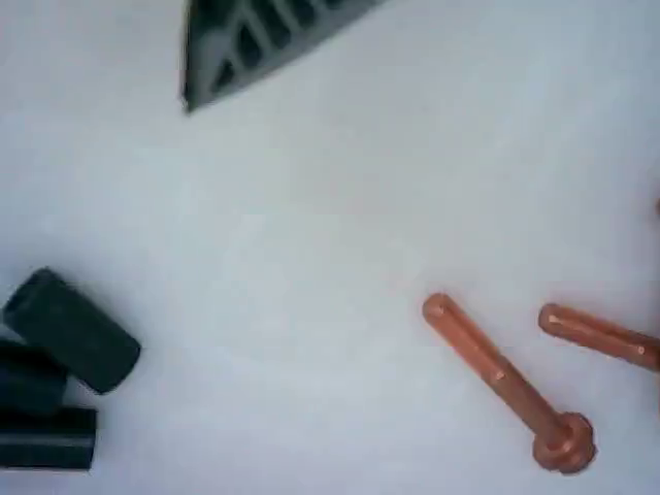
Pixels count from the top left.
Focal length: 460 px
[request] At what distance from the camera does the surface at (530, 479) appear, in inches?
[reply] 8 inches.
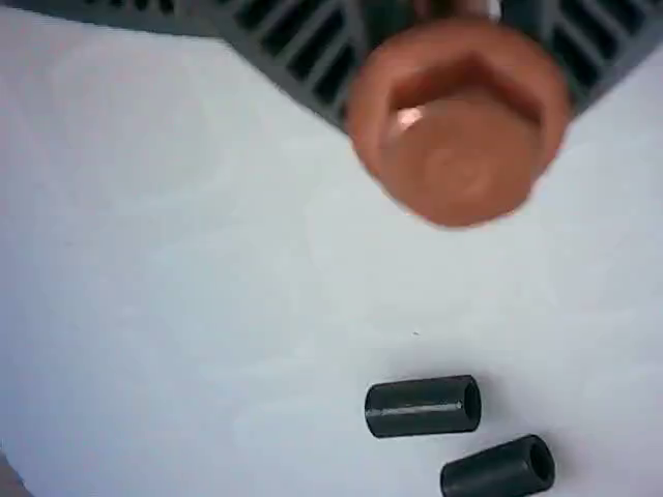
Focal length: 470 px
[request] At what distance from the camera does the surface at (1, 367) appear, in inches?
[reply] 8 inches.
